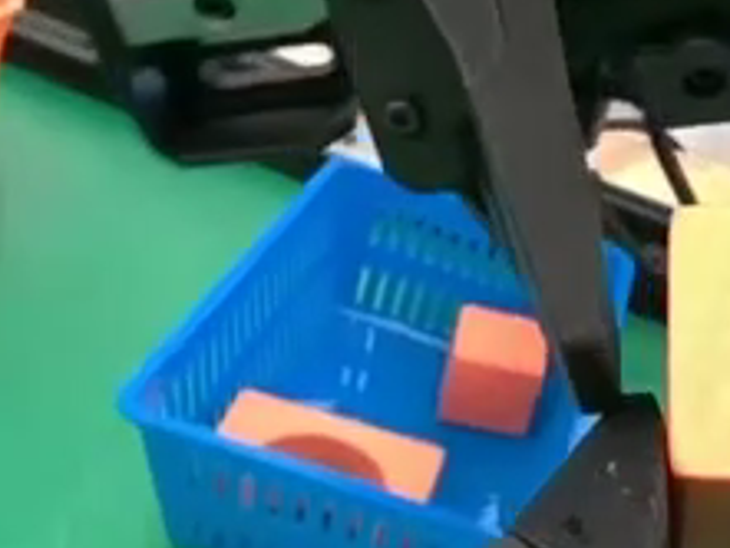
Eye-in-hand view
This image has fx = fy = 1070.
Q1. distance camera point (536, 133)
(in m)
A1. 0.12

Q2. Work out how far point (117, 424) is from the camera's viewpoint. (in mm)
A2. 351

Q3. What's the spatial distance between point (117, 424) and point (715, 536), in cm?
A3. 28

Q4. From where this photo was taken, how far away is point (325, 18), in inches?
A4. 7

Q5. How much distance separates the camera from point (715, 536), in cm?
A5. 9

